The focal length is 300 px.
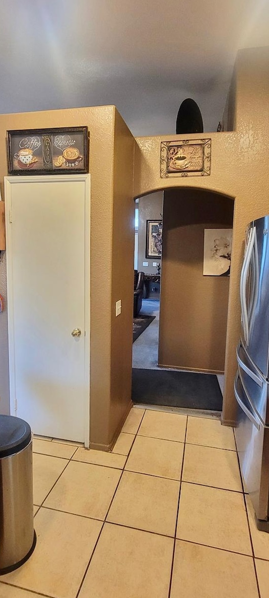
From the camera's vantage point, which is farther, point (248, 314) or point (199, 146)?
point (199, 146)

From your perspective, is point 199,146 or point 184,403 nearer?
point 199,146

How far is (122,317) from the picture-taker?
8.85 feet

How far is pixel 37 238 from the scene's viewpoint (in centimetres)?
239

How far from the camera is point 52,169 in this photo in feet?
7.34

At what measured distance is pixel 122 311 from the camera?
2.67 m

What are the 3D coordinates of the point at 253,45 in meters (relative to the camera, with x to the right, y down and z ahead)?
(0.96, -2.03, 2.25)

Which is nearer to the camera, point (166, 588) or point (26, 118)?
point (166, 588)

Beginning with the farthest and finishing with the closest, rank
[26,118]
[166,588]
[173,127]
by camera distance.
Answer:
[173,127]
[26,118]
[166,588]

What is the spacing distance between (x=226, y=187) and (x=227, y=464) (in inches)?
88.4

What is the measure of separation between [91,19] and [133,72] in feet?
2.35

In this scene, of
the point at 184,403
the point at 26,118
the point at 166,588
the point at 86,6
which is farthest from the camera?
the point at 184,403

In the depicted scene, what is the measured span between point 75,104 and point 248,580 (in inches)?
172

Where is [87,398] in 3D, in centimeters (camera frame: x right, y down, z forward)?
(-37, 80, 249)

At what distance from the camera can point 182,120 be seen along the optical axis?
9.25 ft

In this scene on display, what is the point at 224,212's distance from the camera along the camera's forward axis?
3.75m

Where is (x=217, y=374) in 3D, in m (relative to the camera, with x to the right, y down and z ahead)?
(1.09, 0.97, 3.94)

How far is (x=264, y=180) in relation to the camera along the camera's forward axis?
8.01 feet

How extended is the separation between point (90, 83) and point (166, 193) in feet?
4.95

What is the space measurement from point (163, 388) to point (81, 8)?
3.49 m

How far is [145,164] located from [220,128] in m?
1.35

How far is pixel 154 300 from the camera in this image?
9.56 m

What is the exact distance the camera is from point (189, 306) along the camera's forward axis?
157 inches
